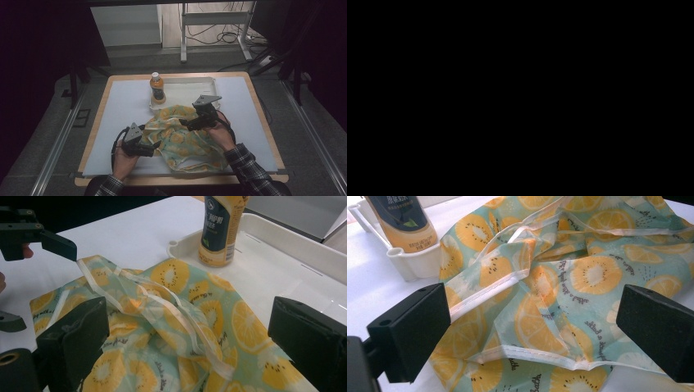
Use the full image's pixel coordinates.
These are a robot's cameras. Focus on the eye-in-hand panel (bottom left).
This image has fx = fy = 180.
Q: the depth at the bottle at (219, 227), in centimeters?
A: 24.7cm
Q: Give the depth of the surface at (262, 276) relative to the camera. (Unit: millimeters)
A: 287mm
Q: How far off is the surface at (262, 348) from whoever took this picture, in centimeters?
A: 13.2cm
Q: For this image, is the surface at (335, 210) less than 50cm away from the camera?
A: nope
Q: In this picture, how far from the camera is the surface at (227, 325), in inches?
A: 7.1in
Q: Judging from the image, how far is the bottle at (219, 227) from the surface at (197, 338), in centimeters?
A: 16.1cm
